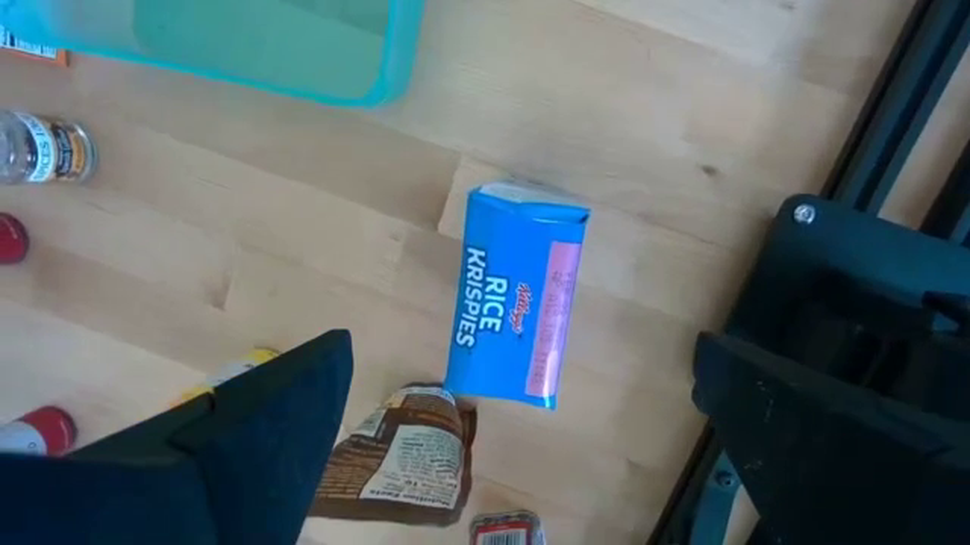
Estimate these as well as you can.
How do I reposition the tool tip sideways and up or down so it's aimed at the brown packet at pixel column 402, row 453 in centimeters?
=> Left: 5.1 cm; down: 11.6 cm
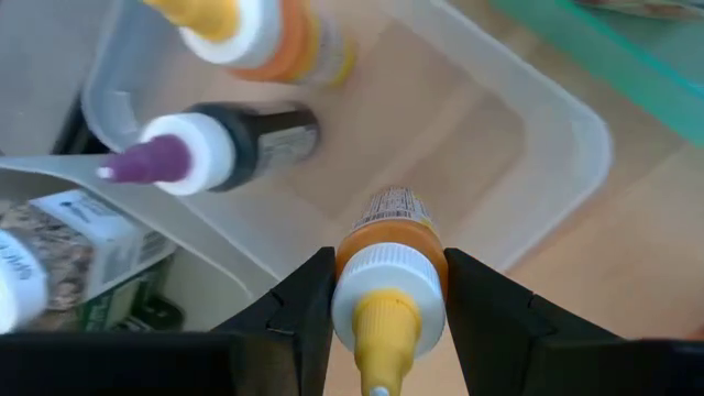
How do I reposition the tool tip sideways and up or down so it's aimed at the bin at pixel column 584, row 132 in centimeters?
=> Right: 6.9 cm; up: 3.6 cm
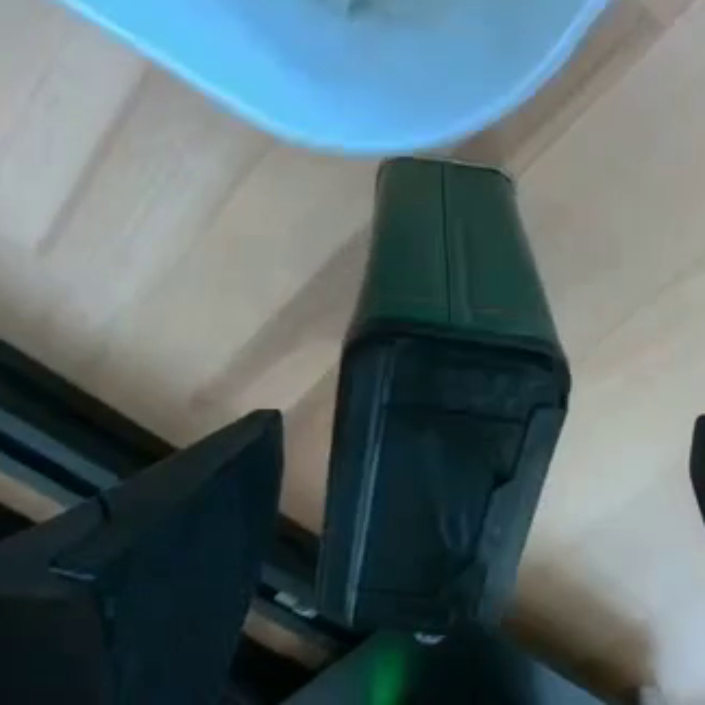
How do I reposition the tool tip sideways and up or down so it's aimed at the dark upright block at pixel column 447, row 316 in centimeters?
=> Left: 0.6 cm; up: 2.3 cm
